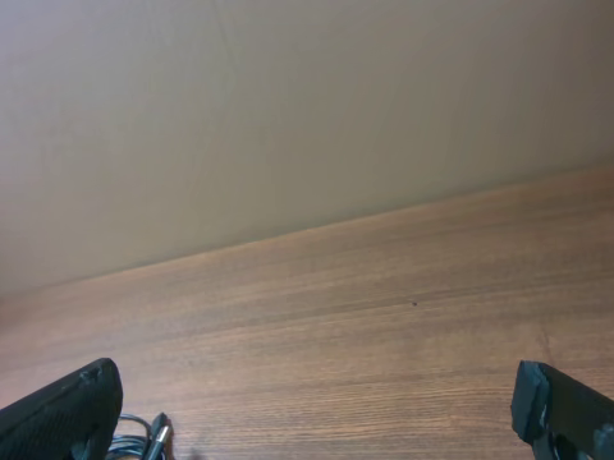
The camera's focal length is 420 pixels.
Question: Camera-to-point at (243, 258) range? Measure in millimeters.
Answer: 651 mm from the camera.

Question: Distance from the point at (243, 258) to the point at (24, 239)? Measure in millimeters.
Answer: About 475 mm apart.

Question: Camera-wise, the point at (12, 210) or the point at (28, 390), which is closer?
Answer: The point at (28, 390) is closer.

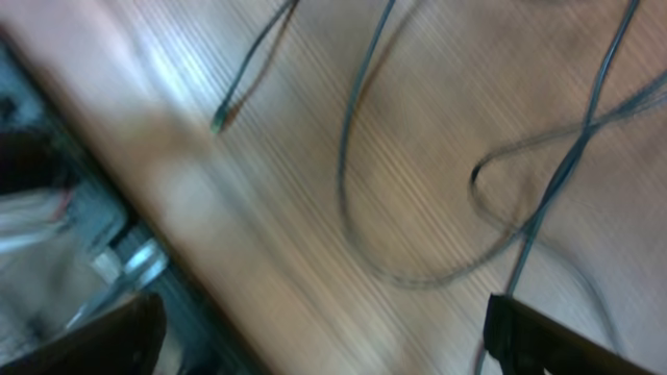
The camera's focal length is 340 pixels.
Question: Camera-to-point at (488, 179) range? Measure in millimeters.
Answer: 228 mm from the camera.

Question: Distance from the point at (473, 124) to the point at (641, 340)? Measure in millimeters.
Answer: About 180 mm apart.

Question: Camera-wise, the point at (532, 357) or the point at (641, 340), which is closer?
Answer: The point at (532, 357) is closer.

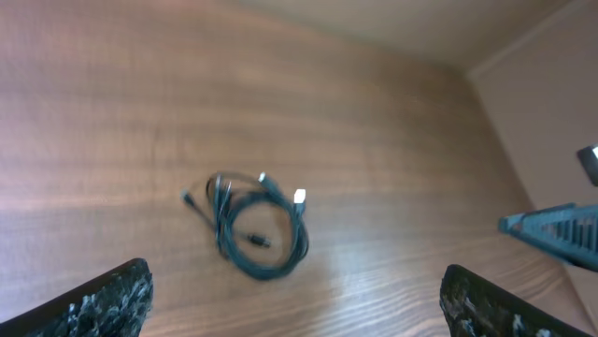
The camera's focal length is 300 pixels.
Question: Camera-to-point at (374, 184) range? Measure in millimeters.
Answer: 559 mm from the camera.

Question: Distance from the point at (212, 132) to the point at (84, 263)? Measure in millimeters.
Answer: About 220 mm apart.

